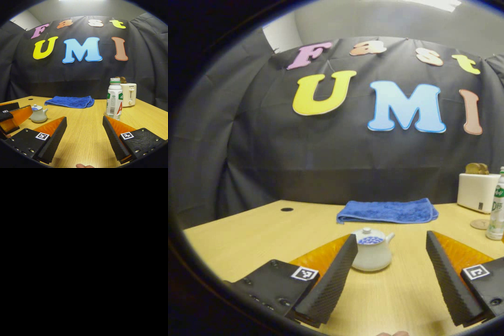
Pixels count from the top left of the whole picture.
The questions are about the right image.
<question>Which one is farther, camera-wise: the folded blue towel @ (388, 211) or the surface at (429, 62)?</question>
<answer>the surface at (429, 62)</answer>
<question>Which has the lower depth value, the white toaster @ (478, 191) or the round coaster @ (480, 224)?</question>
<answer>the round coaster</answer>
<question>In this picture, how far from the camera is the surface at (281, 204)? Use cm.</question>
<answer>72.2 cm</answer>
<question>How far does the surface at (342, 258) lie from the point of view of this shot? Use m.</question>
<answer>0.096 m</answer>
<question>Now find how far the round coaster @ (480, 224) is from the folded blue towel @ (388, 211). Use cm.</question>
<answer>31.6 cm</answer>
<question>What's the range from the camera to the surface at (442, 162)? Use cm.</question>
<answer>53.9 cm</answer>
